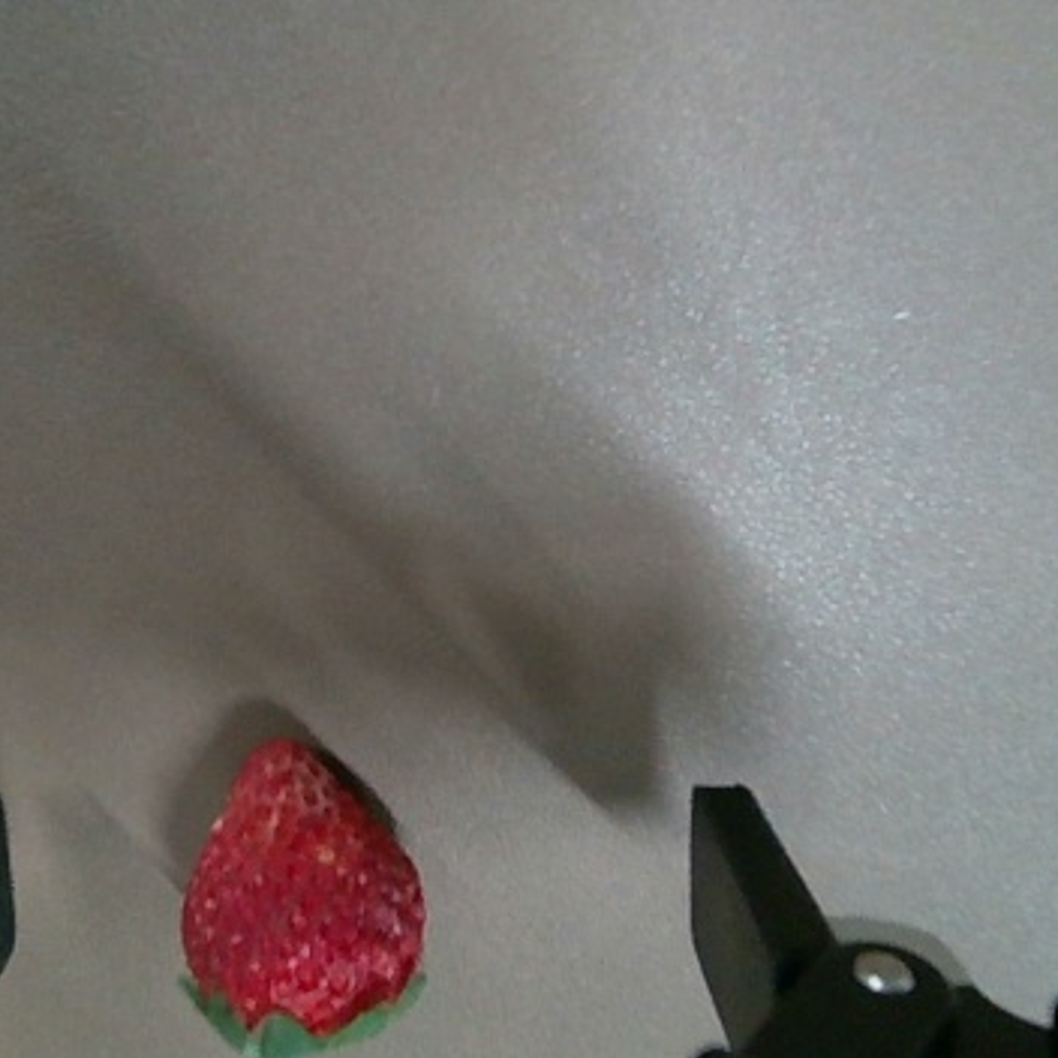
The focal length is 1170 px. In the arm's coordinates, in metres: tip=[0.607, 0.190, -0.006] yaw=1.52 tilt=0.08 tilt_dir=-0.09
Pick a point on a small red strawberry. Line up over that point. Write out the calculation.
Small red strawberry: pixel (308, 894)
Going straight down, the gripper lands at: (354, 839)
Offset right in the picture ≈ -0.004 m
Offset up in the picture ≈ 0.006 m, ignoring height (the point only appears below the landing spot because of the viewpoint)
Picture right, in the arm's axes = (cos(yaw), sin(yaw)) = (cos(1.52), sin(1.52)) = (0.051, 0.999)
Picture up, in the arm's axes = (-sin(yaw), cos(yaw)) = (-0.999, 0.051)
Move = offset right × picture right + offset up × picture up = -0.004 × (0.051, 0.999) + 0.006 × (-0.999, 0.051) = (-0.006, -0.004) m
Goal = tip + move = (0.607, 0.190) + (-0.006, -0.004) = (0.601, 0.186) m
Distance to move = √((-0.006)² + (-0.004)²) = 0.007 m
Lined up before the move (within 0.02 m)? 0.007 < 0.02, so yes
